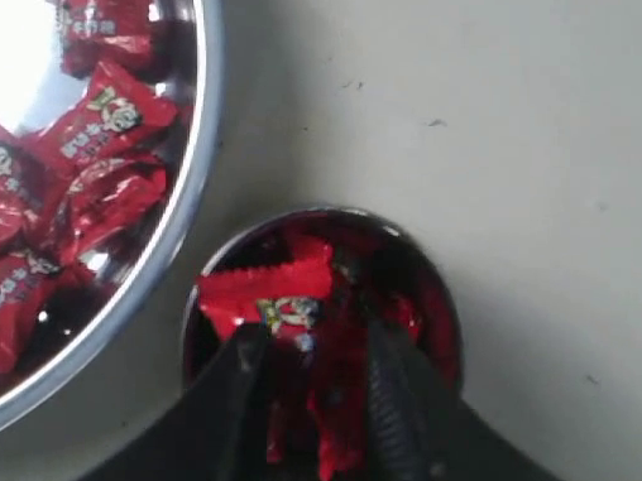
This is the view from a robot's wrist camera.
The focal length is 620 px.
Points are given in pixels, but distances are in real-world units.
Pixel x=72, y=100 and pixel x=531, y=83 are 6 inches apart.
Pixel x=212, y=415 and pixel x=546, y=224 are 7 inches apart.
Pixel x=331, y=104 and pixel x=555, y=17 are 3 inches apart.
